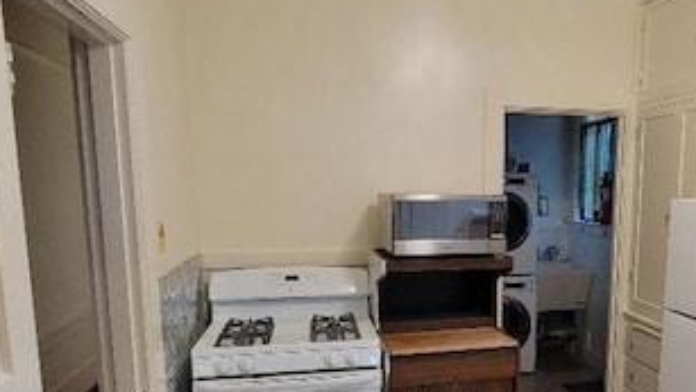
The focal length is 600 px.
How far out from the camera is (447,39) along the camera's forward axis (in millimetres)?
3291

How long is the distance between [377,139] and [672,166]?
1562 mm

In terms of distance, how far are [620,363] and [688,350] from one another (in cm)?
128

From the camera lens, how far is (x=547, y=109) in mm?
3326

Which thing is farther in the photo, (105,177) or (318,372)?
(318,372)

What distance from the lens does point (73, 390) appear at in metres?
4.33

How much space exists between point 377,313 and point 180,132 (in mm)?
1203

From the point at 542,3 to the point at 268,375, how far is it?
241 cm

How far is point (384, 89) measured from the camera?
10.8 ft

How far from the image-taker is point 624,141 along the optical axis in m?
3.32

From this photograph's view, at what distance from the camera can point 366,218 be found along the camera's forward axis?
330 centimetres

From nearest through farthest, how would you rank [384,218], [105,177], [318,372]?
[105,177] → [318,372] → [384,218]

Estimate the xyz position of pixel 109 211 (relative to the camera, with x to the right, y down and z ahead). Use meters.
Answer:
(-0.71, 0.07, 2.08)

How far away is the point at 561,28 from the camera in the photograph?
3310 mm

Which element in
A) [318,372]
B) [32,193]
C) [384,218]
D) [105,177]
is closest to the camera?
[105,177]

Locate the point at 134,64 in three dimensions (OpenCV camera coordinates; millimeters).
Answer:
(-647, -402, 2176)

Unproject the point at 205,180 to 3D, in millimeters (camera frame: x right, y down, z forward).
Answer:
(-672, -59, 3239)

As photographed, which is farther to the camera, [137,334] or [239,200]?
[239,200]

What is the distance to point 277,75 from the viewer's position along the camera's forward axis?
10.6ft

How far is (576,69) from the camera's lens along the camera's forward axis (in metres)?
3.32

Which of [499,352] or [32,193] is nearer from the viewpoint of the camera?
[499,352]

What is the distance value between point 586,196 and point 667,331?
2.76m

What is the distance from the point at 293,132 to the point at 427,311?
115 cm
